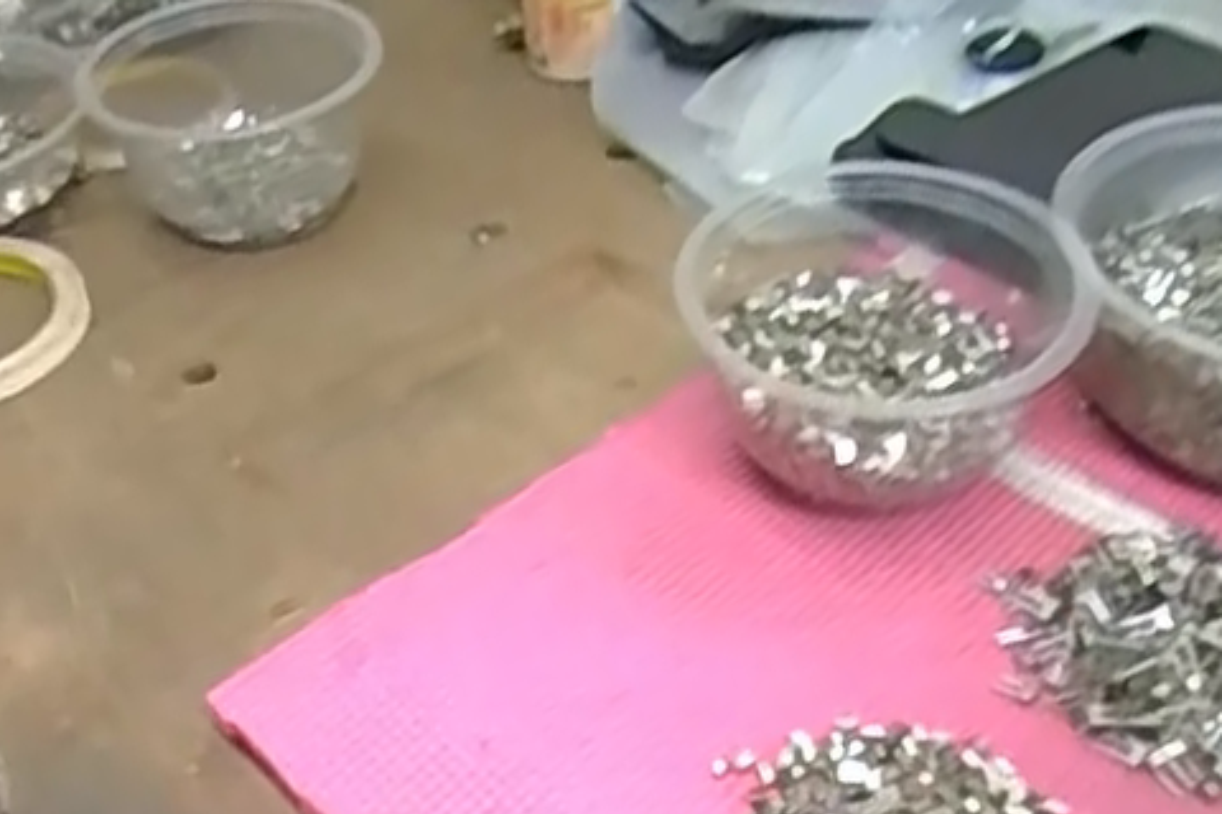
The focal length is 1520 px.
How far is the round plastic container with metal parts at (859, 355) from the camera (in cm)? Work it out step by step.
Endpoints: (674, 297), (1096, 297)
Real size ≈ 12.9 cm
Size in pixels = 1096 − 674 = 422 px
Depth = focal length × real size / size in pixels = 1520 × 12.9 / 422 = 46.5 cm
